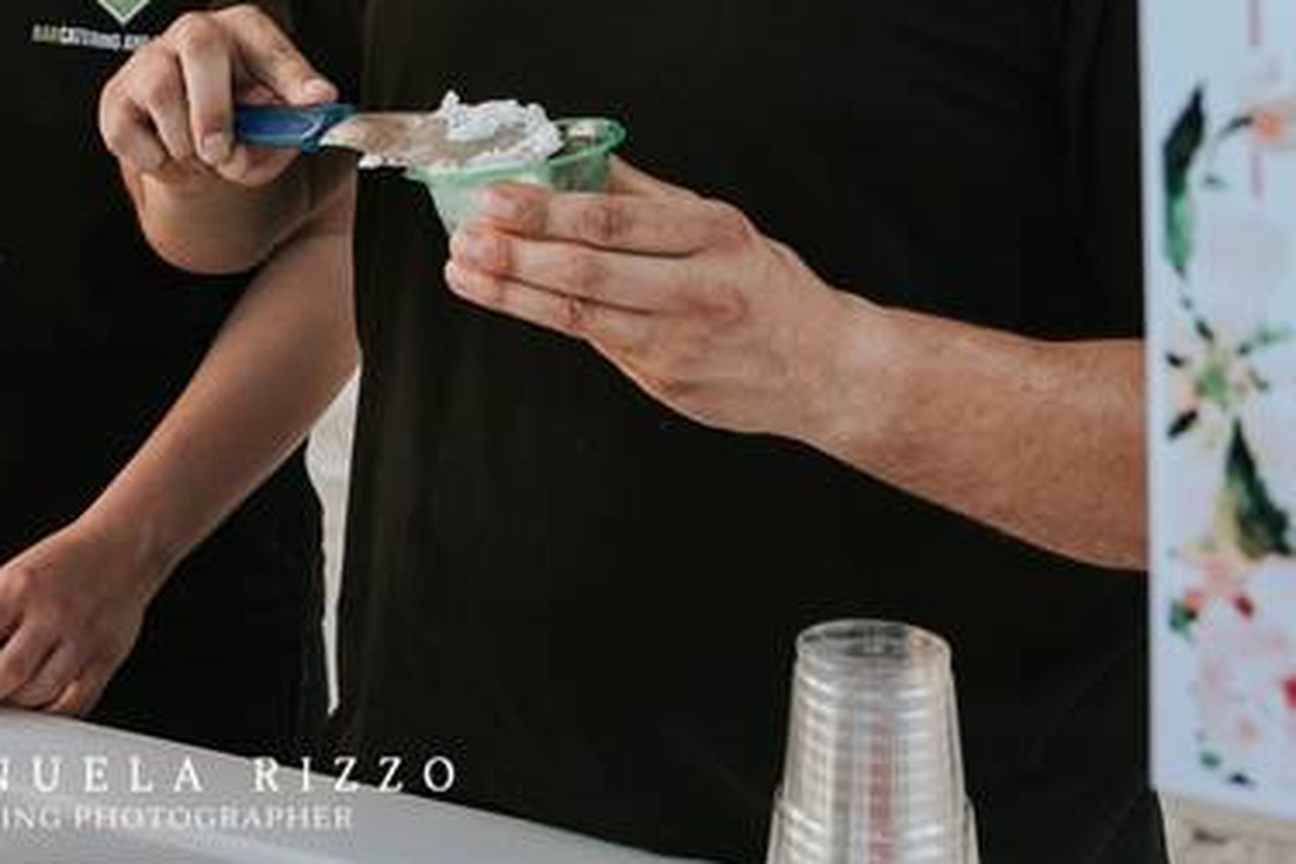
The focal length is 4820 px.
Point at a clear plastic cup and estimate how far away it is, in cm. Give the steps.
Pixel: (551, 171)
Opposite edges: (426, 195), (627, 136)
Span in pixels = sqrt((627 - 426)**2 + (195 - 136)**2) = 209 px
Physical span ~ 8.0 cm
Depth = focal length * physical span / span in pixels = 4820 * 8.0 / 209 = 184.5 cm
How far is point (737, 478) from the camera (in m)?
2.001
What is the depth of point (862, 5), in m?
2.001
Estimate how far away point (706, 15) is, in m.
2.042
